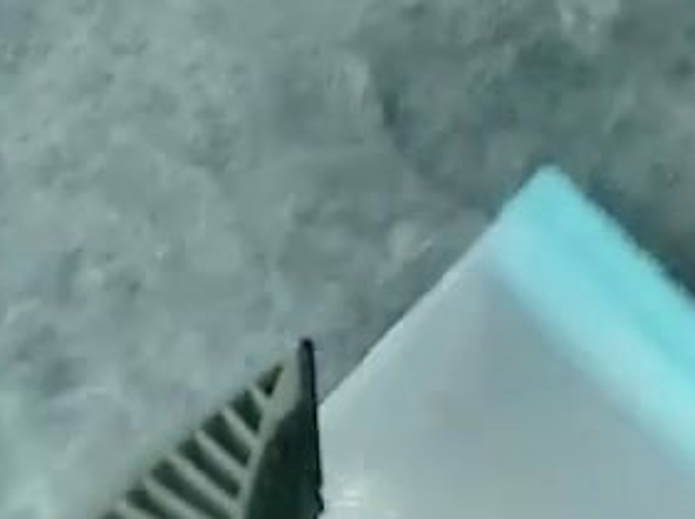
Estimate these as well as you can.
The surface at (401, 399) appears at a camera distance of 20.5 cm.
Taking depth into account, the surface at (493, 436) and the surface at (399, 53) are 7.4 cm apart.
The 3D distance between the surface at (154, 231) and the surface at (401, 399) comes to 5.7 cm.
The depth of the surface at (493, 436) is 20.2 cm.
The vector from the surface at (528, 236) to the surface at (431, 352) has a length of 2.8 cm.
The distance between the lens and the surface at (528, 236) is 20.4 cm.
